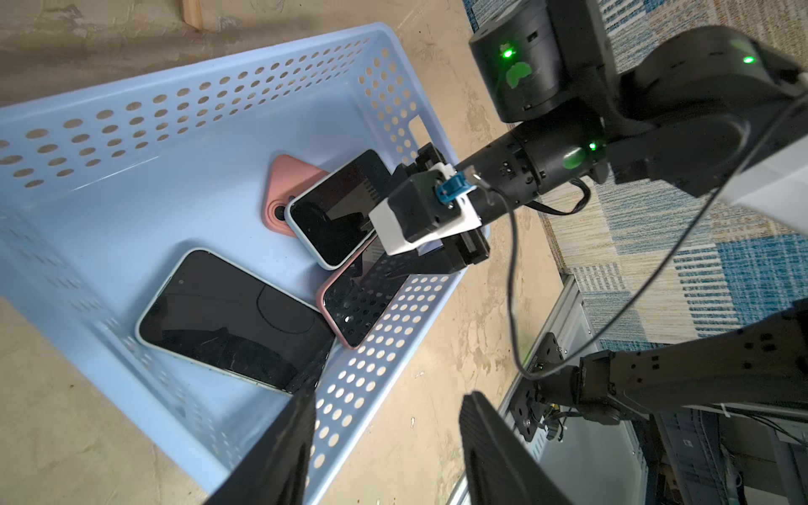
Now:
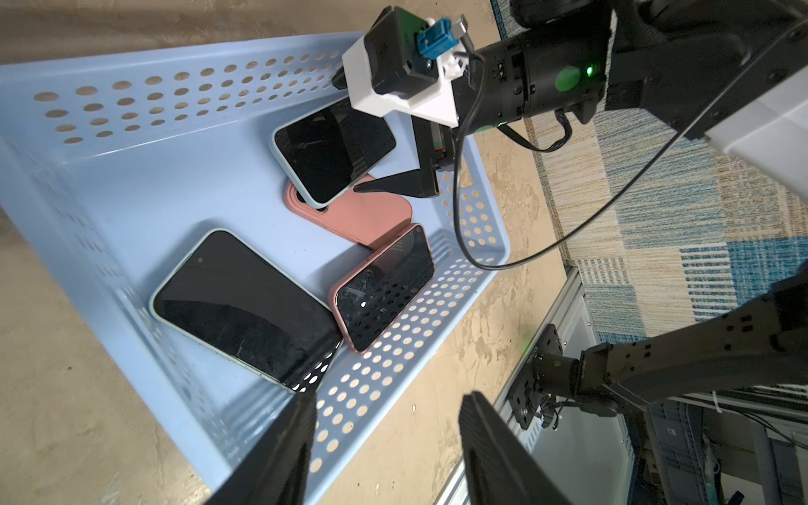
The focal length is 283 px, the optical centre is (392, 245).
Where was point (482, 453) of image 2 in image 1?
on the gripper
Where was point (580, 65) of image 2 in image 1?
moved
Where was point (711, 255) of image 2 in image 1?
[702, 256]
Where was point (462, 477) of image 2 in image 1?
[466, 493]
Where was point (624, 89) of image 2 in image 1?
moved
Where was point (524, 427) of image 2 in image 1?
[528, 439]
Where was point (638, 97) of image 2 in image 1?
moved
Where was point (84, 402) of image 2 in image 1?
[84, 419]
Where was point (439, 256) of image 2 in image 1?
hidden
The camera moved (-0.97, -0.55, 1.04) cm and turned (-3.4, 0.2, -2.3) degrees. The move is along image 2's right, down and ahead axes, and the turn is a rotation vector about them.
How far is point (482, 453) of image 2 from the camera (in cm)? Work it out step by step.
Same point in image 1: it moves with the camera, so can't triangulate
Depth by eye ~ 7.7 cm
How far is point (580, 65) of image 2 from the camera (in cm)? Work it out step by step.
Same point in image 1: it moved, so can't triangulate
Depth by eye ~ 18.9 cm
